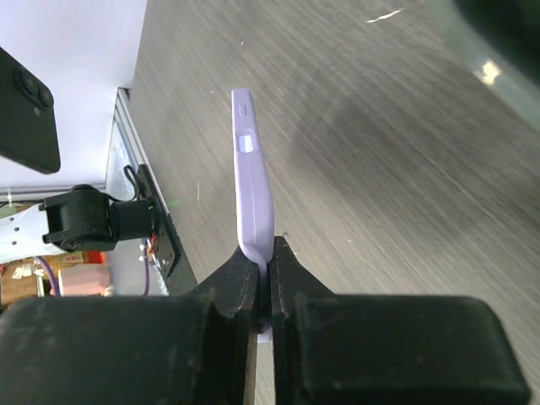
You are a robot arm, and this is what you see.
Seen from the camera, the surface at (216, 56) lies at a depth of 36.0 cm.
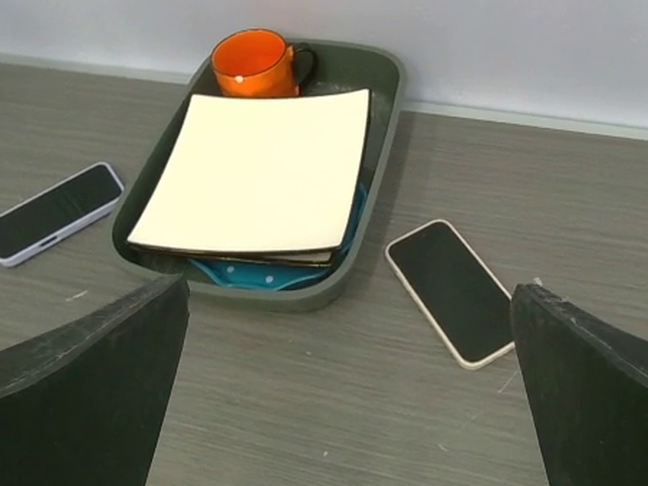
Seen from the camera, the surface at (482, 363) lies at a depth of 48.1 cm.
